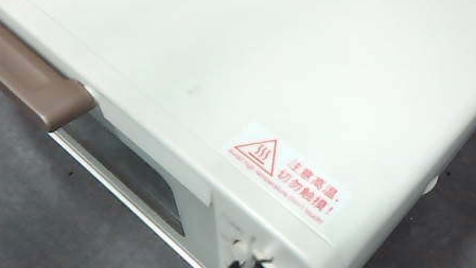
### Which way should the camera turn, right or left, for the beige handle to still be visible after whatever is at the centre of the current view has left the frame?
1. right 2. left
2. left

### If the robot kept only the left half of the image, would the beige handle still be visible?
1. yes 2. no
1. yes

